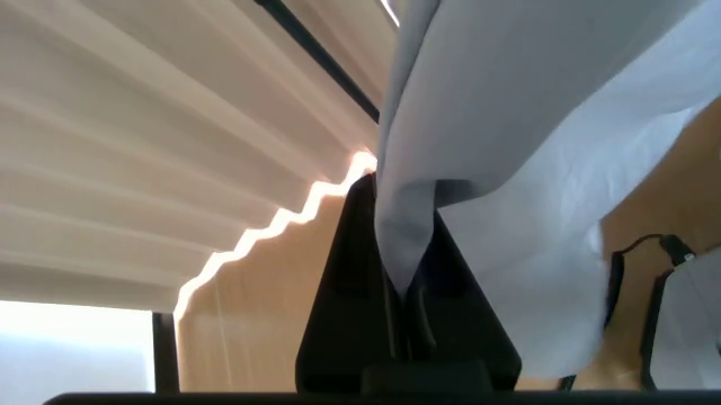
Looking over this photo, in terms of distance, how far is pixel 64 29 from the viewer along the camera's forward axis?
2.154 ft

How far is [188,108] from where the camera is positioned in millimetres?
891

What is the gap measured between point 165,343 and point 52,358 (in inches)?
14.41

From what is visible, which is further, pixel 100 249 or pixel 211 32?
pixel 100 249

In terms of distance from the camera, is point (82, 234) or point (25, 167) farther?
point (82, 234)

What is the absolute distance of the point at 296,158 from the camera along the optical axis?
110.9 cm

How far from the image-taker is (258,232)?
1401 millimetres

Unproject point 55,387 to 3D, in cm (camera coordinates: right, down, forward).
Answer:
(-92.4, 57.8, 114.1)

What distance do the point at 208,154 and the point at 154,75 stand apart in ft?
0.881

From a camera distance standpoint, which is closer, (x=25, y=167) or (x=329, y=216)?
(x=25, y=167)

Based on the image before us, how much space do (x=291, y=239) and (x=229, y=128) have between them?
19.92 inches

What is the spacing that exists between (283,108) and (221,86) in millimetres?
182

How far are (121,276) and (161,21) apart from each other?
1.006m

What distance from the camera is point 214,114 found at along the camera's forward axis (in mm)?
905

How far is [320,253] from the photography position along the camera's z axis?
1.261 meters

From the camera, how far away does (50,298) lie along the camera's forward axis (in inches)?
45.09

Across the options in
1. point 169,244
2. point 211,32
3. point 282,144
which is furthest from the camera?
point 169,244

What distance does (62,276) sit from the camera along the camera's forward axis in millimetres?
1186

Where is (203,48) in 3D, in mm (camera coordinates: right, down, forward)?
(-311, -310, 758)

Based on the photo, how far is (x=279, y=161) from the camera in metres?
1.171

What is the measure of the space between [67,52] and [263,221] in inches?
30.26

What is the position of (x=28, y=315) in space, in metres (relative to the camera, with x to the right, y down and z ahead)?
(-1.026, 0.362, 1.163)

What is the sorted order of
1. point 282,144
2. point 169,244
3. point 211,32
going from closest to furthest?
point 211,32
point 282,144
point 169,244
